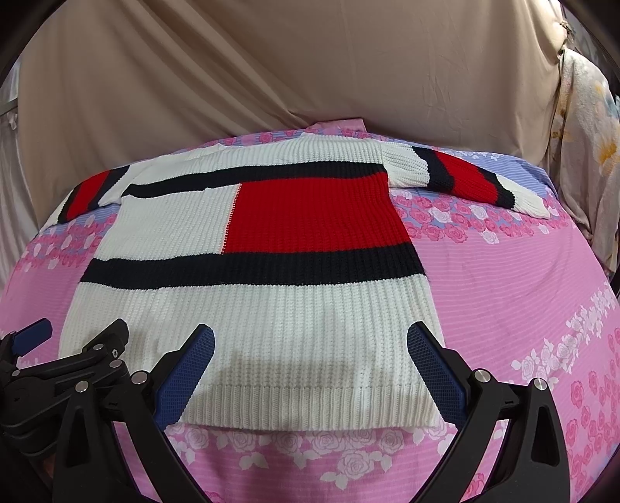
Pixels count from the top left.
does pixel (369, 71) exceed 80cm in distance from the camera no
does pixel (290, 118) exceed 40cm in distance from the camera yes
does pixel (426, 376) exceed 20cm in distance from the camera no
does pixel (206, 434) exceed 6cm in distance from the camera yes
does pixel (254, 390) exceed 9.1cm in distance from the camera yes
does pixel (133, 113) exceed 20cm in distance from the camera yes
